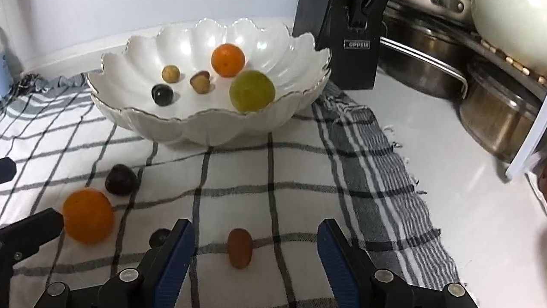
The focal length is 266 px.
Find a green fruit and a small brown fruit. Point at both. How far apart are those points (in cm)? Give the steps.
Green fruit: pixel (252, 91), depth ≈ 26.4 cm
Small brown fruit: pixel (240, 248), depth ≈ 17.0 cm
Difference across the image ≈ 12.6 cm
Depth difference = 26.4 - 17.0 = 9.4 cm
Distance = √(difference across the image² + depth difference²) = √(12.6² + 9.4²) = 15.7 cm
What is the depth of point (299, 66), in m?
0.32
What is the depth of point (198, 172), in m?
0.23
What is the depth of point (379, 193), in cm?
21.7
